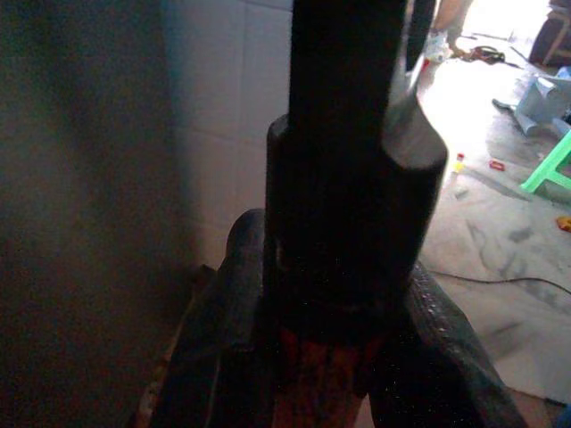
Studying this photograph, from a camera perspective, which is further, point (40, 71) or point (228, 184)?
point (228, 184)

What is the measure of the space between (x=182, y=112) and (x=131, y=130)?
7.51 inches

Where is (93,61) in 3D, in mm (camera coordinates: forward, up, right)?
(397, 166, -211)

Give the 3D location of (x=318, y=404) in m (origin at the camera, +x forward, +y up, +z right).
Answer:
(0.074, -0.039, 0.006)

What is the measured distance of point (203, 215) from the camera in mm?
829

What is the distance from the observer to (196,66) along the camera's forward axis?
60.9cm

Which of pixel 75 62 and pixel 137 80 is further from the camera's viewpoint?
pixel 137 80

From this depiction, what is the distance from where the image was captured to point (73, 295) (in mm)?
466

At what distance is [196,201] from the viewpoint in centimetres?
80.9

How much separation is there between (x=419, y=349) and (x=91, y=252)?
19.85 inches

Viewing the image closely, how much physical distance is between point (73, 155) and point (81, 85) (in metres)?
0.08

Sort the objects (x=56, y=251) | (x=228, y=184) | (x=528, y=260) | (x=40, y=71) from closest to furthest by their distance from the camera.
(x=40, y=71) → (x=56, y=251) → (x=228, y=184) → (x=528, y=260)

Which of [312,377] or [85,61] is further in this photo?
[85,61]

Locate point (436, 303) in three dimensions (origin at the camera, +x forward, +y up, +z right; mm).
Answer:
(65, -16, 27)

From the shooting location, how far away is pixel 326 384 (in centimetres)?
6.9

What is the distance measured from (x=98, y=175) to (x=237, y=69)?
0.912 ft

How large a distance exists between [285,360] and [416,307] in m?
0.03

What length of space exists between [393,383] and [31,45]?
39.6 cm

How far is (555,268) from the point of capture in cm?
127.6

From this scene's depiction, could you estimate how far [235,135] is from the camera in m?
0.67

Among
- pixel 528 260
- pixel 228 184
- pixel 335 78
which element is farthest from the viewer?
pixel 528 260

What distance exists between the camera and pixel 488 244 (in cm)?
132.7

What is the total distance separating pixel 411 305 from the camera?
6.5 centimetres
